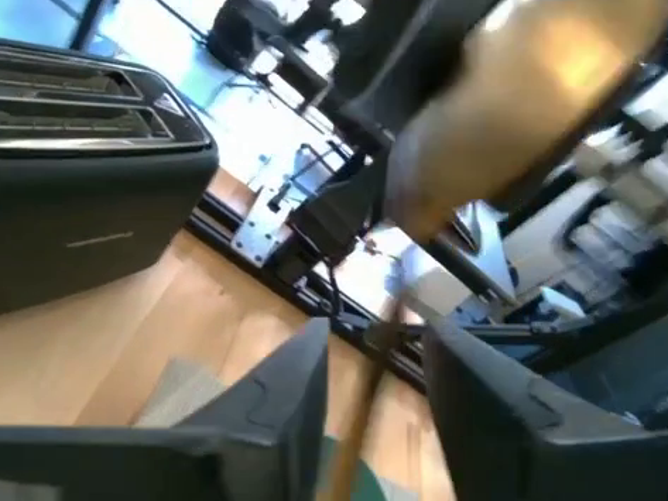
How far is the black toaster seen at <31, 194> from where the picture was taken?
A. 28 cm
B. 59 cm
A.
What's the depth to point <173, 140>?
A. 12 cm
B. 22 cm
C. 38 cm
C.
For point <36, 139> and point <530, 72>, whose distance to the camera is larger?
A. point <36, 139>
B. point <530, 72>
A.
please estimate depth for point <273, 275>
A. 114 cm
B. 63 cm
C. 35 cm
B.
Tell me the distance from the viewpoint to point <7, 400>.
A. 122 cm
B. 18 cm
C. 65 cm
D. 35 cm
D.
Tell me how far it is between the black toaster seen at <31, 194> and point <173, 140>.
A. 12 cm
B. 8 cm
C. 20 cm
A.
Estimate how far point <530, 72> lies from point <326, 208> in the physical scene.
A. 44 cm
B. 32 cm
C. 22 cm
A.
